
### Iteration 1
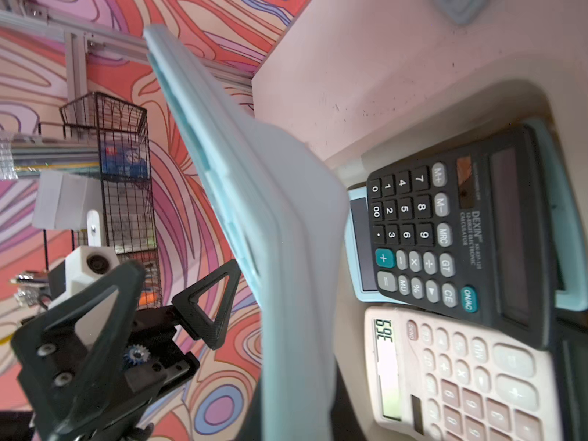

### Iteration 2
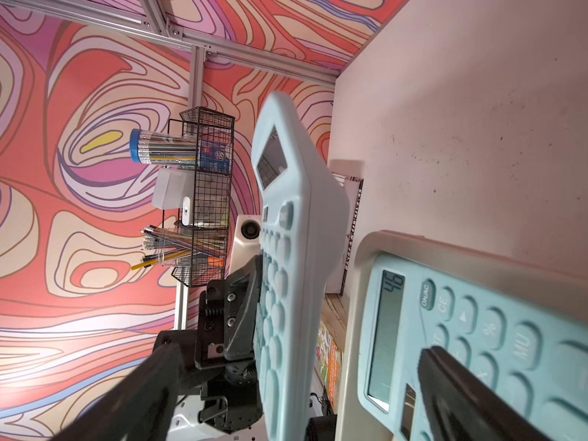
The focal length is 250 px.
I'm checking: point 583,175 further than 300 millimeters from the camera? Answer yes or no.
No

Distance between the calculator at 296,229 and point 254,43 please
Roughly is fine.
Around 695 millimeters

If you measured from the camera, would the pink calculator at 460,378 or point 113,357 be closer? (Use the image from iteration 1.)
Point 113,357

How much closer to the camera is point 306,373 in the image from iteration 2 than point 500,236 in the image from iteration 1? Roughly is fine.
38 millimeters

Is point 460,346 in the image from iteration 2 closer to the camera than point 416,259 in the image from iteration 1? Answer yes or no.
Yes

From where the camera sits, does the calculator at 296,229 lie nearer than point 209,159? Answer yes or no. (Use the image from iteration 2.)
Yes

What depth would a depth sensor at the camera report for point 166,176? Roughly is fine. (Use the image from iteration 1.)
Around 598 millimeters

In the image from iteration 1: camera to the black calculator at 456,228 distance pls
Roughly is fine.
Around 176 millimeters

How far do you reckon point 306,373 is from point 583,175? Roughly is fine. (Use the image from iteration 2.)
Around 244 millimeters

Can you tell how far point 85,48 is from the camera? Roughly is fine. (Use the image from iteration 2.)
Around 602 millimeters

